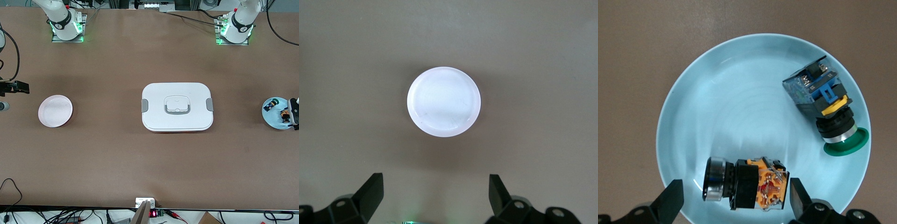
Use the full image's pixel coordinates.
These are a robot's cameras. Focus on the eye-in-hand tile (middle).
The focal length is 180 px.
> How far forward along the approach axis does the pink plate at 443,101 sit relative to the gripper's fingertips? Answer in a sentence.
In the gripper's forward direction, the gap from the tips to the pink plate at 443,101 measures 314 millimeters.
